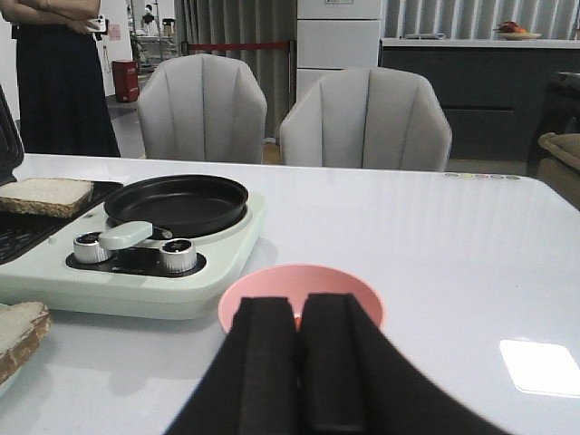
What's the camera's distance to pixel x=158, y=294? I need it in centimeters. 38.4 centimetres
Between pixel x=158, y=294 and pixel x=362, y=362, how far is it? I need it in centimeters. 32.8 centimetres
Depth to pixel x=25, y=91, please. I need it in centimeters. 212.3 centimetres
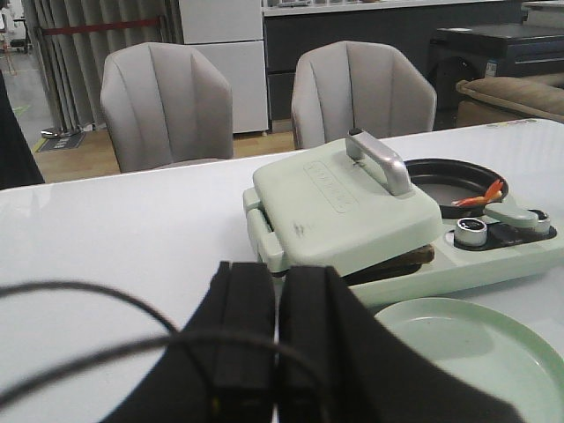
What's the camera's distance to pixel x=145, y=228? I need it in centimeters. 68.6 centimetres
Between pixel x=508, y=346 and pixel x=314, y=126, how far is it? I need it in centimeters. 103.6 centimetres
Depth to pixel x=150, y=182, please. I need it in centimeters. 84.9 centimetres
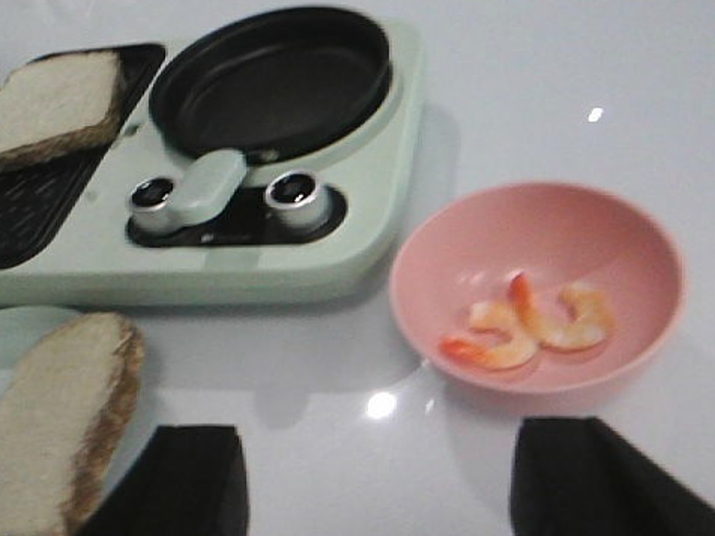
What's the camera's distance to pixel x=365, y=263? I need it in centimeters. 38.7 centimetres
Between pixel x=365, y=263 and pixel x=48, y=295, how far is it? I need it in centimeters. 19.7 centimetres
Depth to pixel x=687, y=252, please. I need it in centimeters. 40.5 centimetres
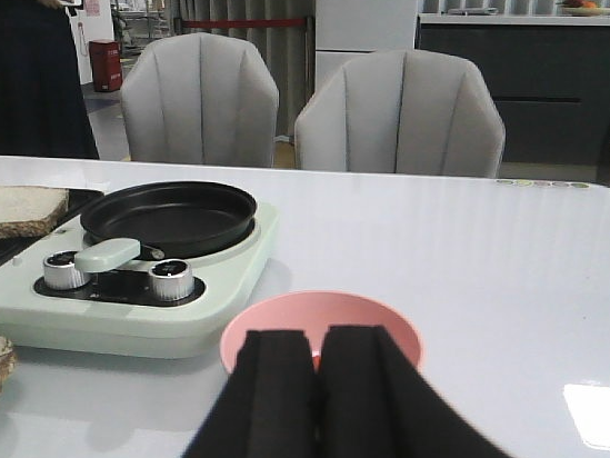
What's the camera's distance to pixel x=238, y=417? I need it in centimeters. 8.3 centimetres
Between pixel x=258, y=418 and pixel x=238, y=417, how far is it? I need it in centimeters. 0.3 centimetres
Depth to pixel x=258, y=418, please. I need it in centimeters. 8.4 centimetres
